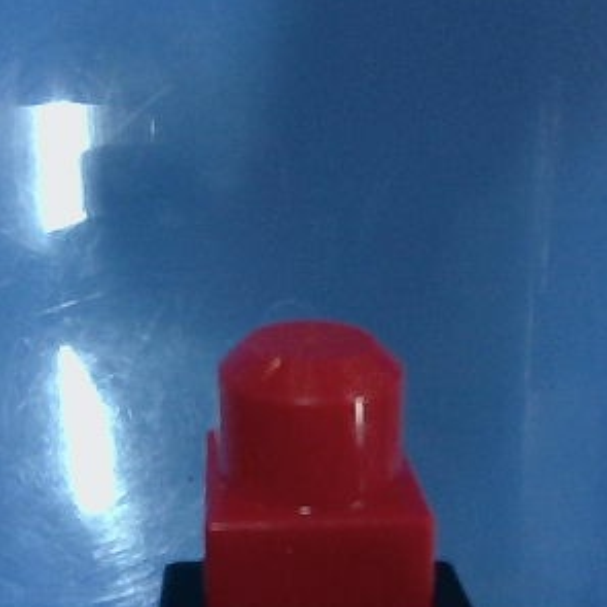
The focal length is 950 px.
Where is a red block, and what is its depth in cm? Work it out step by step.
Pixel: (317, 515)
Edge pixels: (206, 543), (433, 543)
Span in the image = 433 - 206 = 227 px
True span ~ 3.0 cm
Distance = focal length * true span / span in the image = 950 * 3.0 / 227 = 12.6 cm
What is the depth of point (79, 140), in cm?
20.6
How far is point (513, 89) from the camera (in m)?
0.206
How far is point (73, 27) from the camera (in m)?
0.199
